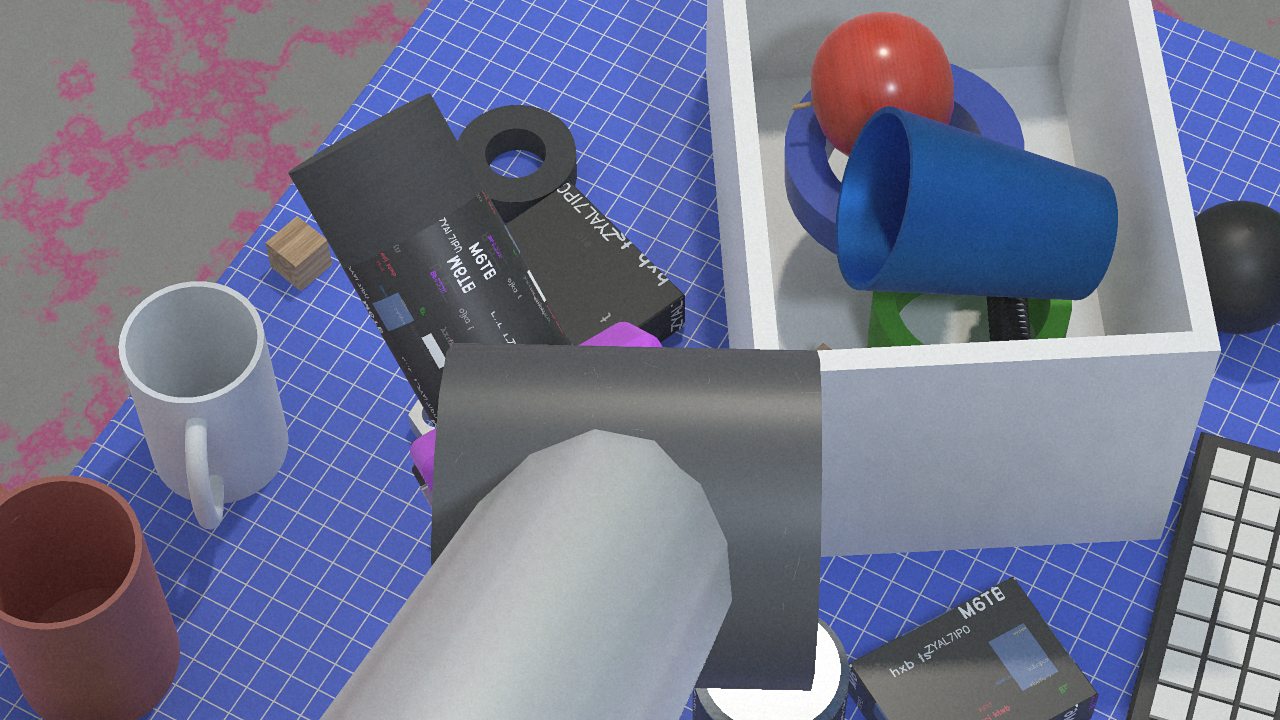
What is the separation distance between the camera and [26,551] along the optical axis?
1.237m

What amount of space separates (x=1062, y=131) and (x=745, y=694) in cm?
43.9

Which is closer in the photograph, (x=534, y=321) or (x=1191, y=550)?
(x=534, y=321)

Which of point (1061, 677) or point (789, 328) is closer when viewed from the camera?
point (1061, 677)

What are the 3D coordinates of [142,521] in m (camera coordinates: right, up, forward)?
(-0.242, -0.079, 1.314)

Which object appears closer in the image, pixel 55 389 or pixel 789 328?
pixel 789 328

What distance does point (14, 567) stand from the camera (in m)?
1.236

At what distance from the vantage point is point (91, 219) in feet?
7.216

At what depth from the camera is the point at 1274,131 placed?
1433 millimetres

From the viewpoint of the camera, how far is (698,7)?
58.36 inches

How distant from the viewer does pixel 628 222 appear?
1.406 m

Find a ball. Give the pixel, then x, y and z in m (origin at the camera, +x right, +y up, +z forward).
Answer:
[1241, 264], at (0.293, 0.047, 1.314)

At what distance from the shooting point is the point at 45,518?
1226 mm

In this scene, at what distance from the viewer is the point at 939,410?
1189mm

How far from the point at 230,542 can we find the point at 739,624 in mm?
644

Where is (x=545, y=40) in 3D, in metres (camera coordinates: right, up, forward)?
(-0.052, 0.174, 1.471)

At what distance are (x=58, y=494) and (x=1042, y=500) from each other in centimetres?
45.3

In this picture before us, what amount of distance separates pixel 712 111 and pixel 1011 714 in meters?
0.370
